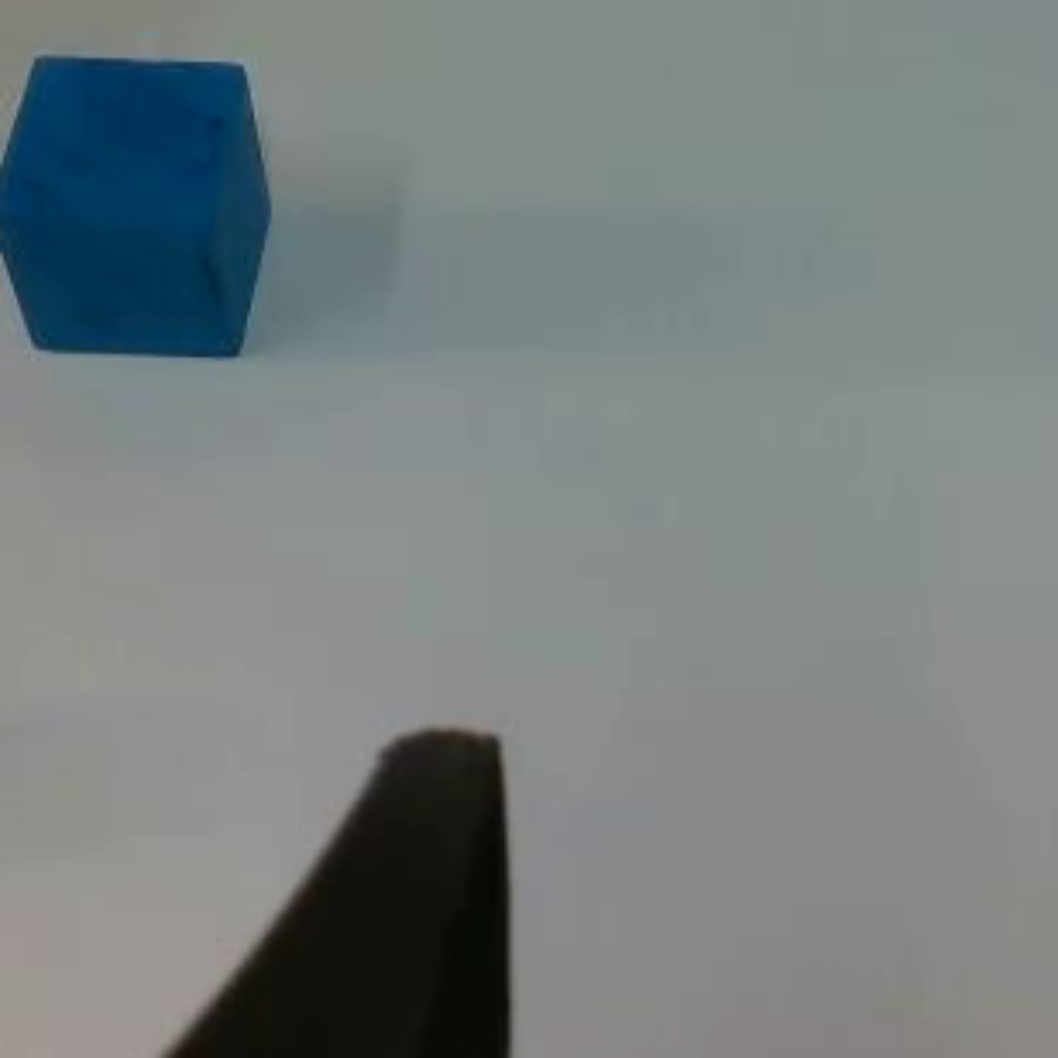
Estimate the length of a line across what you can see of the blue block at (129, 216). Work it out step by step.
Physical size: about 6.8 cm
Edges: (125, 353), (135, 62)
Size in pixels = sqrt((135 - 125)^2 + (353 - 62)^2) = 291 px
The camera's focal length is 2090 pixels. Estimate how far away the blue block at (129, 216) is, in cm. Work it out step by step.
Depth = focal length * physical size / size in pixels = 2090 * 6.8 / 291 = 48.8 cm
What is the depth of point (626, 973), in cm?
40.0
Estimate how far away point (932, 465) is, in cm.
47.7
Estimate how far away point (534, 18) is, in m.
0.573
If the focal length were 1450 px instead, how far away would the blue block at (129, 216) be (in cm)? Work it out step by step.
Depth = focal length * physical size / size in pixels = 1450 * 6.8 / 291 = 33.9 cm
